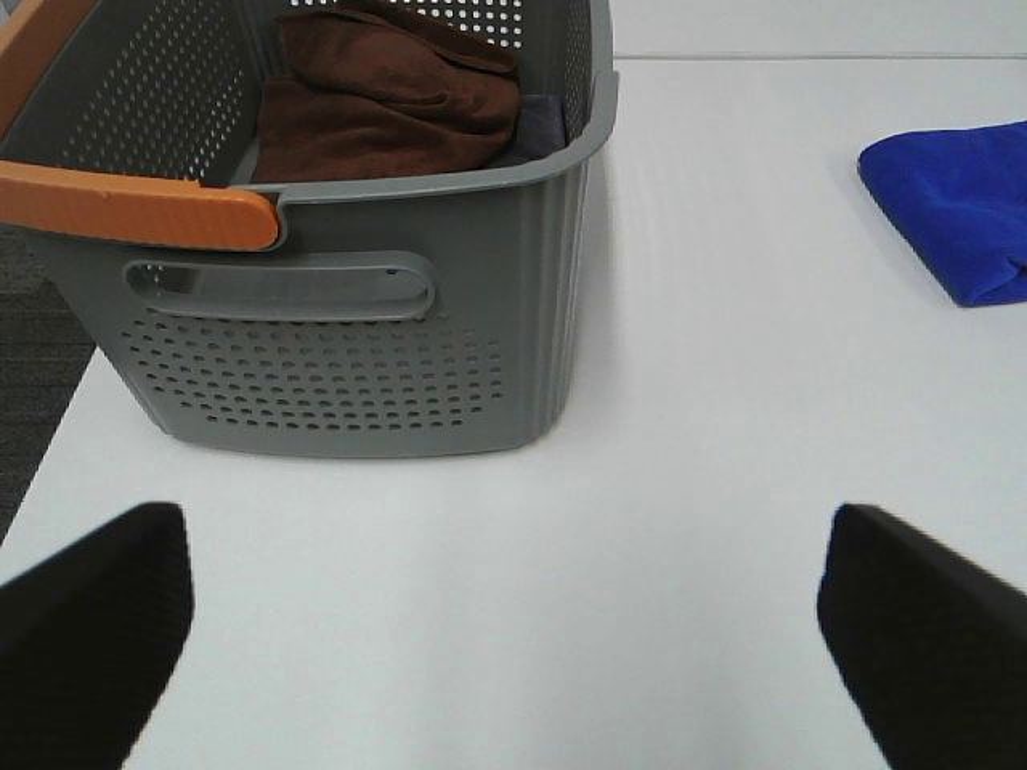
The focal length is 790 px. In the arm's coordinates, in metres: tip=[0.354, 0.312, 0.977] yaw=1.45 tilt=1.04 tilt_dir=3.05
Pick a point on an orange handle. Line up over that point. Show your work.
Orange handle: pixel (129, 206)
Going straight down, the gripper lands: below the picture
Gap right in the picture ~ -0.148 m
Gap up in the picture ~ 0.185 m
Picture right, in the arm's axes = (cos(yaw), sin(yaw)) = (cos(1.45), sin(1.45)) = (0.121, 0.993)
Picture up, in the arm's axes = (-sin(yaw), cos(yaw)) = (-0.993, 0.121)
Move = gap right * picture right + gap up * picture up = -0.148 * (0.121, 0.993) + 0.185 * (-0.993, 0.121) = (-0.202, -0.125) m
Target = tip + move = (0.354, 0.312) + (-0.202, -0.125) = (0.152, 0.187) m
Length of the move = sqrt((-0.202)**2 + (-0.125)**2) = 0.238 m
Lined up before moving (within 0.02 m)? 0.238 >= 0.02, so no
